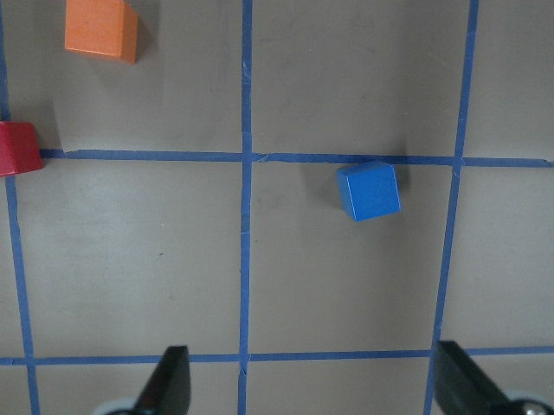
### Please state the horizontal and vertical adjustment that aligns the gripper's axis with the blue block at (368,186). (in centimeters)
It's 7.6 cm to the right and 5.2 cm up in the gripper's frame.

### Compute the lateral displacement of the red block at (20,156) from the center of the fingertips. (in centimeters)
About 25.6 cm to the left.

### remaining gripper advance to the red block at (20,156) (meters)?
Around 0.228 m forward.

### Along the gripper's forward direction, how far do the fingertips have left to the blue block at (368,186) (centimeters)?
Something like 24.5 cm.

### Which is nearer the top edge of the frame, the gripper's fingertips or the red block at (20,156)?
The red block at (20,156) is closer to the top edge than the gripper's fingertips.

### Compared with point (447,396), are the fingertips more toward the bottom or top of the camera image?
The fingertips are nearer the top of the camera image than point (447,396).

